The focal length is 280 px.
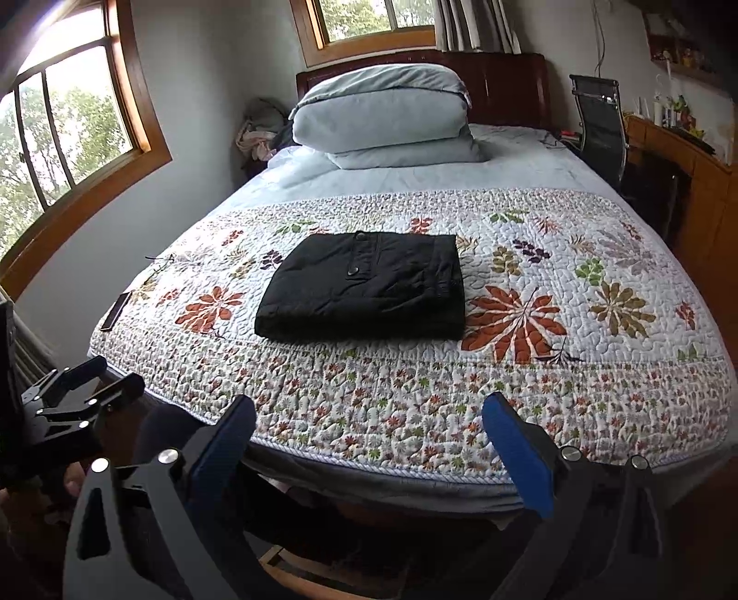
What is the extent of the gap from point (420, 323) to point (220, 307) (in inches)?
17.34

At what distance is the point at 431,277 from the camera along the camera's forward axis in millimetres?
418

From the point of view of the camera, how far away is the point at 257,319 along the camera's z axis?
436mm

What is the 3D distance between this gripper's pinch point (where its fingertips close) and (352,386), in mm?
265

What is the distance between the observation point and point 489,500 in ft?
0.892

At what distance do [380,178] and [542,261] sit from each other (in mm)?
723

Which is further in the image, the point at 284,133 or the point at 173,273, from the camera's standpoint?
the point at 284,133

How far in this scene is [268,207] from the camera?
98.6cm

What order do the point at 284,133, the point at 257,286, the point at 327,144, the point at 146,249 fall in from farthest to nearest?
the point at 284,133
the point at 146,249
the point at 327,144
the point at 257,286

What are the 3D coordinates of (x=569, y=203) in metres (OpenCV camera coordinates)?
(0.586, -0.320, 0.629)

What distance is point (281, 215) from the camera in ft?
2.967

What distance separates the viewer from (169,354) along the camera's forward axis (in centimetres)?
48.3

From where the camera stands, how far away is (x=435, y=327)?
15.63 inches

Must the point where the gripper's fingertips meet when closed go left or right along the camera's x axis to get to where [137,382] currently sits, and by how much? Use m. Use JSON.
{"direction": "left", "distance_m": 0.171}

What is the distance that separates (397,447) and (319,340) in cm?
21.7

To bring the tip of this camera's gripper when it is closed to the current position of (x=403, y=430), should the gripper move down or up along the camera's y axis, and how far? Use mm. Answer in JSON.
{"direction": "down", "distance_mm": 108}

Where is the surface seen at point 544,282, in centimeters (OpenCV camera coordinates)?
(31.7, -5.5, 44.2)

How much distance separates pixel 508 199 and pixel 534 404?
62.4 cm

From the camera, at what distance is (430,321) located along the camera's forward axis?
1.295 feet

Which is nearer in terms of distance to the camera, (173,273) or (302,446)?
(302,446)

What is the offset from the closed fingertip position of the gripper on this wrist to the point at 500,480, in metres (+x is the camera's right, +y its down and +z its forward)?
(0.149, 0.155, 0.129)

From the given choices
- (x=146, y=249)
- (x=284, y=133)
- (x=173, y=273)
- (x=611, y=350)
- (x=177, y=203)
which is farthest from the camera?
(x=284, y=133)

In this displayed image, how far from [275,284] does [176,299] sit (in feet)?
1.233

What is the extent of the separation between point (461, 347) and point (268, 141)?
212.7cm

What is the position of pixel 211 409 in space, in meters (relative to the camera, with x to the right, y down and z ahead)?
(-0.261, 0.160, 0.400)

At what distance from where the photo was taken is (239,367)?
43.8cm
